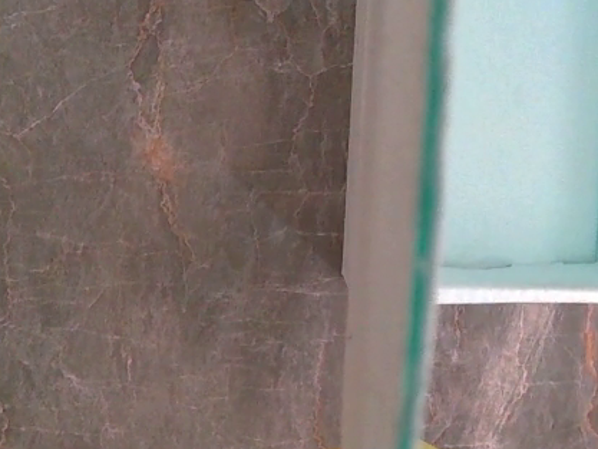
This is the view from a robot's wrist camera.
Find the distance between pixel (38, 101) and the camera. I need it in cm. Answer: 19.4 cm
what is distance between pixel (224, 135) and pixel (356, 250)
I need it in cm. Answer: 6.1 cm
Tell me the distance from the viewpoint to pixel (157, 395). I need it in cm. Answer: 20.1 cm
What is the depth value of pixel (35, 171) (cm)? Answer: 19.5 cm
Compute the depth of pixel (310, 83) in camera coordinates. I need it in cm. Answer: 20.1 cm
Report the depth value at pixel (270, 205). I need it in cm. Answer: 20.2 cm
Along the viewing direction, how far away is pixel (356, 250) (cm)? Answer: 20.4 cm
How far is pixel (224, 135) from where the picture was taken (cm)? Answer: 19.9 cm
